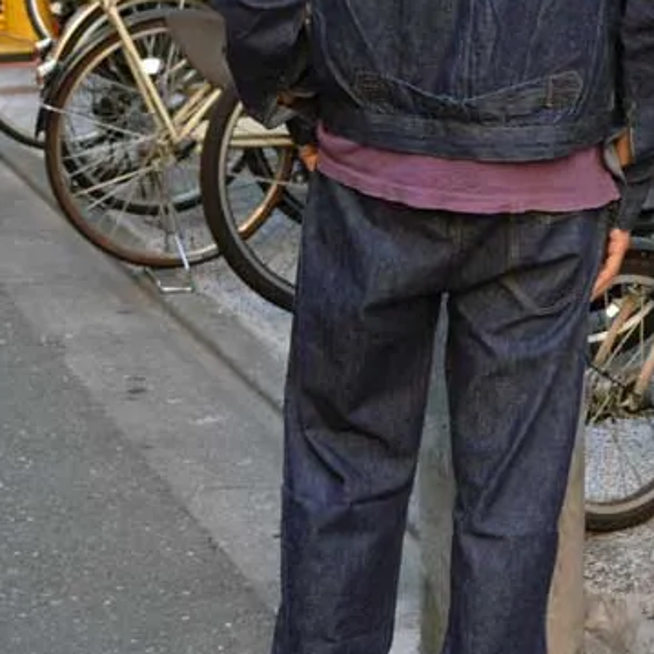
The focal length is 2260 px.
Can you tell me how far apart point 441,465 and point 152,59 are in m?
3.37

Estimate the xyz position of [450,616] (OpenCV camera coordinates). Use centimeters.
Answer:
(19, 44, 344)

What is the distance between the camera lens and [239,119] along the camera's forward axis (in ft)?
21.7

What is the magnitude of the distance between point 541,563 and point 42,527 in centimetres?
188

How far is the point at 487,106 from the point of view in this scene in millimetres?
3120

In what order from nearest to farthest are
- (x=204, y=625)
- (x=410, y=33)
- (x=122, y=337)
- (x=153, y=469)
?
(x=410, y=33), (x=204, y=625), (x=153, y=469), (x=122, y=337)

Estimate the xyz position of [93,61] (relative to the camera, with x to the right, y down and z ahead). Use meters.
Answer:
(-0.72, -0.83, 7.03)

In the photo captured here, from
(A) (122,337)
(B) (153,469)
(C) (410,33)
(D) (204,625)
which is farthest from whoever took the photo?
(A) (122,337)

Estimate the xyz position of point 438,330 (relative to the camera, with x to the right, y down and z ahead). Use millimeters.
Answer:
(176, 6, 3594)

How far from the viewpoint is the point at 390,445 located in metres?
3.41

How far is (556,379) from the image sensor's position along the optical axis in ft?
10.9

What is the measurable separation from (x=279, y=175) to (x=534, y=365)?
3564 millimetres

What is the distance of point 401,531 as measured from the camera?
3.50 metres

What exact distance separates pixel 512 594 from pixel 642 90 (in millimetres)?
770

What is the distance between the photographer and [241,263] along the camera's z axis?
6.60m

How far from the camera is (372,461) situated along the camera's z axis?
3411 millimetres

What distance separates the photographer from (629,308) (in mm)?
4659

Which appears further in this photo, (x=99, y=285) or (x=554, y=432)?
(x=99, y=285)

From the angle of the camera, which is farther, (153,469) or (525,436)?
(153,469)

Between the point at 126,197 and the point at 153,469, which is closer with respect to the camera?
the point at 153,469

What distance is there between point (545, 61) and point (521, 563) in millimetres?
760

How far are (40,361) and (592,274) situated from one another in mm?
3238

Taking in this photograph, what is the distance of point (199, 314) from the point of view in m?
6.77
